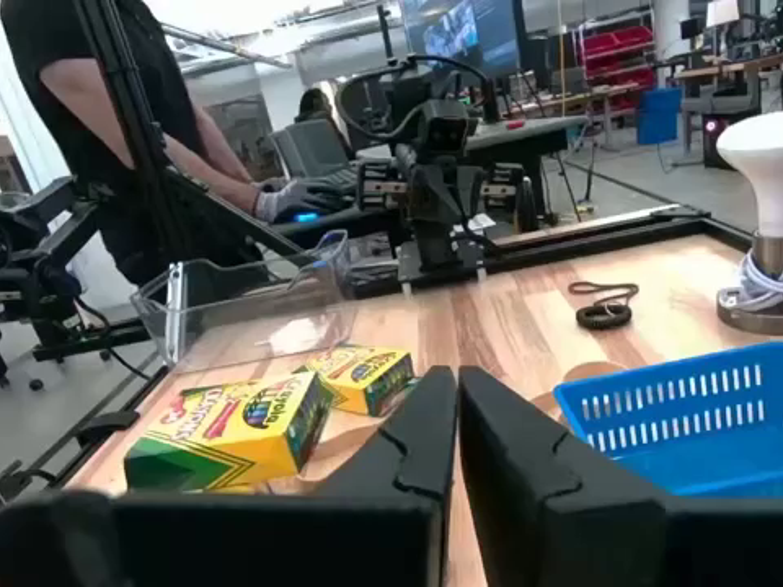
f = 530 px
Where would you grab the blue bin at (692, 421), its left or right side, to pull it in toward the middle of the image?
left
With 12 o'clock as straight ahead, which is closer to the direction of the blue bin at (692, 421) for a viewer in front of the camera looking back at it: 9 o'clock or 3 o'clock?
9 o'clock
